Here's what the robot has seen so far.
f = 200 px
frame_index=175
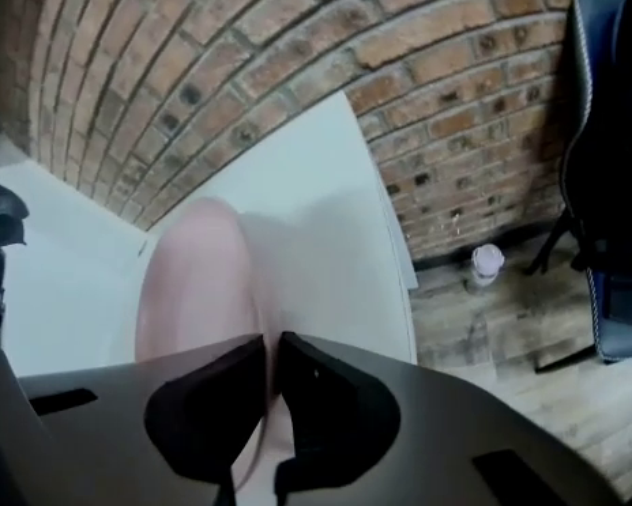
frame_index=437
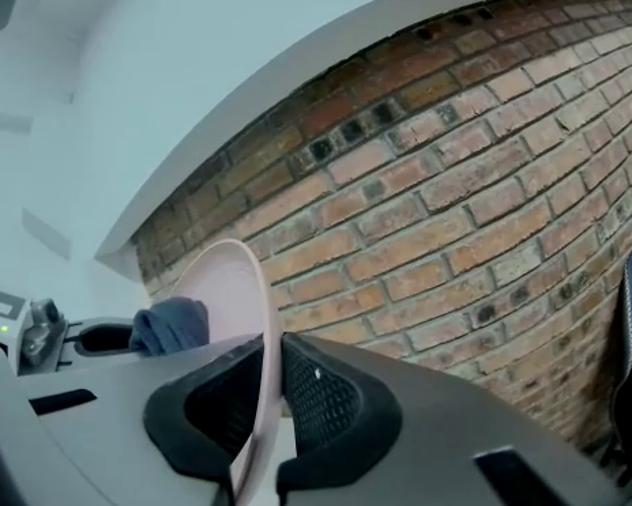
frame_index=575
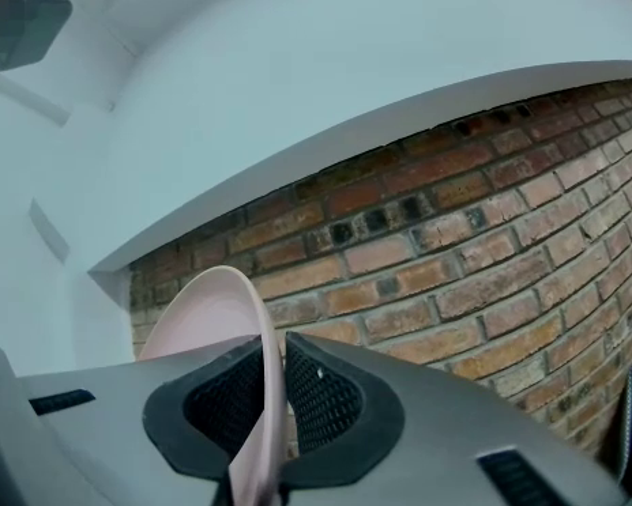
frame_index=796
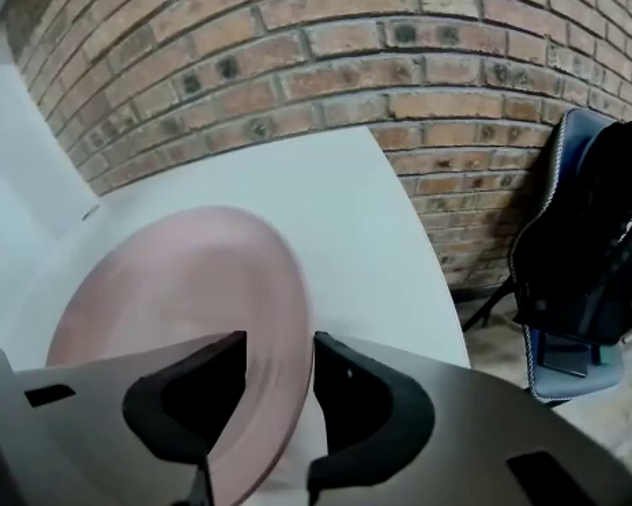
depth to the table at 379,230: 0.195 meters
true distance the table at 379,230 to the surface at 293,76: 0.284 meters
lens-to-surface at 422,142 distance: 0.351 meters
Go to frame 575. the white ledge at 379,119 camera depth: 0.265 meters
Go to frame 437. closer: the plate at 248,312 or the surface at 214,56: The plate at 248,312
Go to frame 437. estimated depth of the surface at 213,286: 0.169 meters
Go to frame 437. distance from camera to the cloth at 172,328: 0.130 meters
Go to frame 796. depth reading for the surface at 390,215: 0.204 meters
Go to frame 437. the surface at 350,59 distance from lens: 0.316 meters
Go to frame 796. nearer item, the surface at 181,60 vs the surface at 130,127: The surface at 181,60
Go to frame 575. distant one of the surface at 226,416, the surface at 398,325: The surface at 398,325
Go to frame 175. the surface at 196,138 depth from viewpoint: 0.325 meters
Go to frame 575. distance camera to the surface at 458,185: 0.339 meters
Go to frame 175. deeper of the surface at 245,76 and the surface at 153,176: The surface at 153,176
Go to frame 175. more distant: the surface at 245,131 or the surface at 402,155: The surface at 402,155
